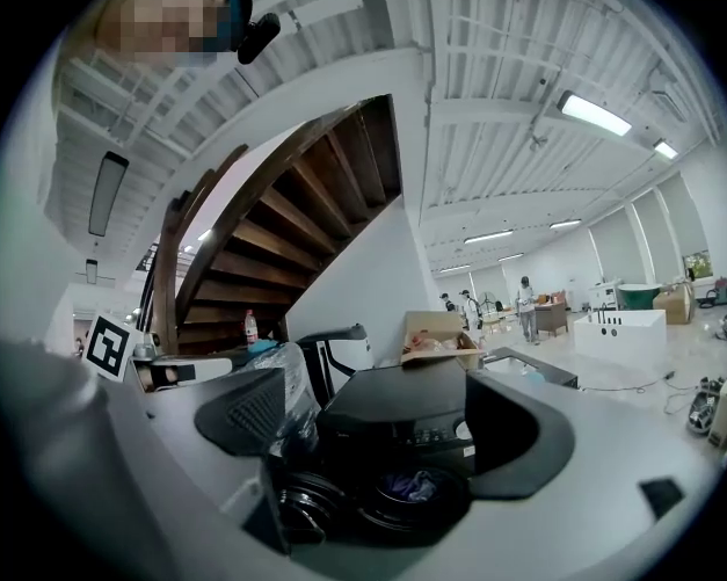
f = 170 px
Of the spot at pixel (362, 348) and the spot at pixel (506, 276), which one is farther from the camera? the spot at pixel (506, 276)
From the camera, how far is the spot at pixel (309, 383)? 3 feet
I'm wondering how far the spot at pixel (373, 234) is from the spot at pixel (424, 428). 6 feet
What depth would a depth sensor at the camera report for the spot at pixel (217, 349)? 5 feet
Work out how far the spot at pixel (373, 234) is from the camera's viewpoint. 6 feet
